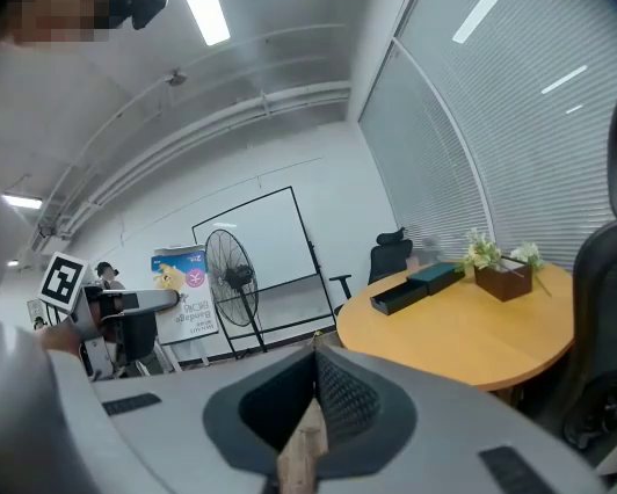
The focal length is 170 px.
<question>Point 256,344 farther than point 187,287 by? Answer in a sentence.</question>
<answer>Along the optical axis, point 256,344 is offset behind point 187,287 by 1.74 meters.</answer>
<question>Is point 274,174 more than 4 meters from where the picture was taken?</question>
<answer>No.</answer>
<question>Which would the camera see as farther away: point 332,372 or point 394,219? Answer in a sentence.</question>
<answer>Depth comparison of point 332,372 and point 394,219: the farther is point 394,219.</answer>
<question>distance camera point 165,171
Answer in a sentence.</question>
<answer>In camera coordinates, point 165,171 has a depth of 2.14 meters.</answer>
